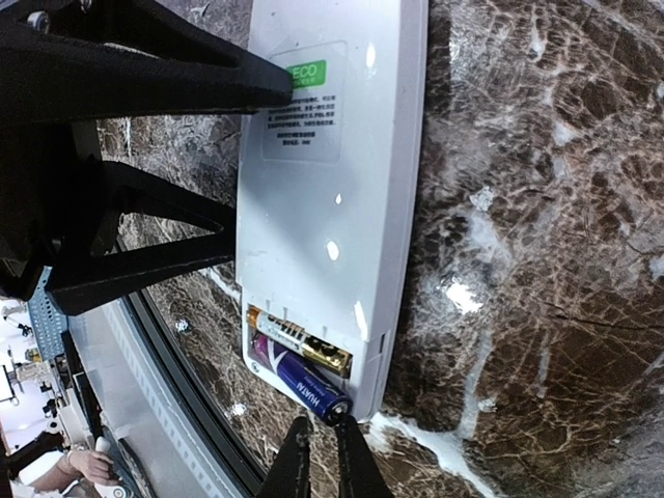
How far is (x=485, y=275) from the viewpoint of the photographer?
8.0 centimetres

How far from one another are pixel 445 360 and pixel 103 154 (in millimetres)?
303

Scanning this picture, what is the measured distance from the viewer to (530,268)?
72mm

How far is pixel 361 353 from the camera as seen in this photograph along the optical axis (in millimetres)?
89

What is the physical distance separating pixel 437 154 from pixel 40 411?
3565 millimetres

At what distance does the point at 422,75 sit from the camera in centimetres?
7.5

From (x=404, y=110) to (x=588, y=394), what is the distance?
0.08 m

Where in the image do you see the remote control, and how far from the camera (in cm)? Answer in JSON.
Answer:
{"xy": [332, 187], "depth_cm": 8.5}

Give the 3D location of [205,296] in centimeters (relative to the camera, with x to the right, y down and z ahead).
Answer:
(-5.8, 2.3, 16.9)

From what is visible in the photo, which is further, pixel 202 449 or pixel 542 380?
pixel 202 449

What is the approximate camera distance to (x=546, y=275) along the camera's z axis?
0.230ft

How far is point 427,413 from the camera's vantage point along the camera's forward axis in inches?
3.81

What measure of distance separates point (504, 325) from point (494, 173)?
0.04 meters

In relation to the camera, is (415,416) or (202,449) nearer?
(415,416)

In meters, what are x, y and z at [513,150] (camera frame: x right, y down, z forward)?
(0.043, -0.022, 0.071)

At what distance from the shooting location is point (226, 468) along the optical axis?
0.657 feet

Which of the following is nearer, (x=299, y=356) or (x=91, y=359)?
(x=299, y=356)

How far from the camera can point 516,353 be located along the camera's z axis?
0.08m
